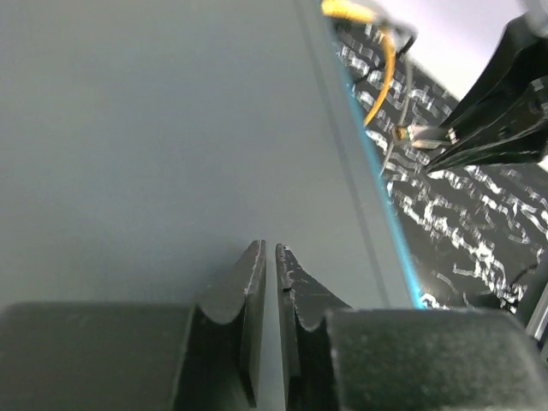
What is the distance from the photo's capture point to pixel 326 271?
0.561 feet

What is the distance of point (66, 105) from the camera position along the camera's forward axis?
6.06 inches

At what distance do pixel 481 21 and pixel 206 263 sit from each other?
2.345ft

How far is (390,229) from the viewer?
0.187 m

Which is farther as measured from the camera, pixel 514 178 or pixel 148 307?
pixel 514 178

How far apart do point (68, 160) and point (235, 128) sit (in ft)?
0.264

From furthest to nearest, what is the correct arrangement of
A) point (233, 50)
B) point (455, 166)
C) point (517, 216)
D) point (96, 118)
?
1. point (517, 216)
2. point (455, 166)
3. point (233, 50)
4. point (96, 118)

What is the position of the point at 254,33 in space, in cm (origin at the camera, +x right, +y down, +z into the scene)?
(-1.3, -11.2, 21.3)

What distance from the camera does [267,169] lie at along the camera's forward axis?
0.177 meters

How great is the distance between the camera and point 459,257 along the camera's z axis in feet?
1.824

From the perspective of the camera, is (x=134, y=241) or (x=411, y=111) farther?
(x=411, y=111)

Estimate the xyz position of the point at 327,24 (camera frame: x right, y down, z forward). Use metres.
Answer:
(0.039, -0.137, 0.247)

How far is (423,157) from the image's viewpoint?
60.6cm

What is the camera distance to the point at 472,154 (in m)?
0.256

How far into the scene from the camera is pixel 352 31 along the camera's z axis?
673 mm

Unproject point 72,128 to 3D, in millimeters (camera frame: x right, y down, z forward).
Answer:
(-92, -36, 151)

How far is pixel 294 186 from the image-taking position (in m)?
0.181

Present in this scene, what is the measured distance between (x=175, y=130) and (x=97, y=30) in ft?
0.233

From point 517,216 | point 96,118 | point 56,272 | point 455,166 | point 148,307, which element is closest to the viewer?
point 148,307

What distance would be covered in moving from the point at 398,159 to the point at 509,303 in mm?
300

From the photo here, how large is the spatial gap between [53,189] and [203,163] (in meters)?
0.065

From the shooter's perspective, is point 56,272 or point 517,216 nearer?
point 56,272

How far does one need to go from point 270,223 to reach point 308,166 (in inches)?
1.87
